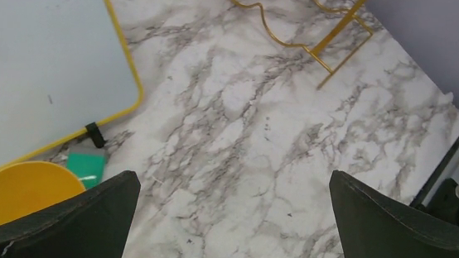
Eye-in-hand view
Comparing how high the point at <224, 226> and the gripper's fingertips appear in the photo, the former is lower.
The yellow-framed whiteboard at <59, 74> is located 311 millimetres from the end effector's fingertips.
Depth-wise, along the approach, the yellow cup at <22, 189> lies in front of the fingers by 63 millimetres.
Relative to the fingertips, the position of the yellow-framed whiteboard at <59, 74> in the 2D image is higher.
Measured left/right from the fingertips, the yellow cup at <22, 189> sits 190 millimetres to the left.
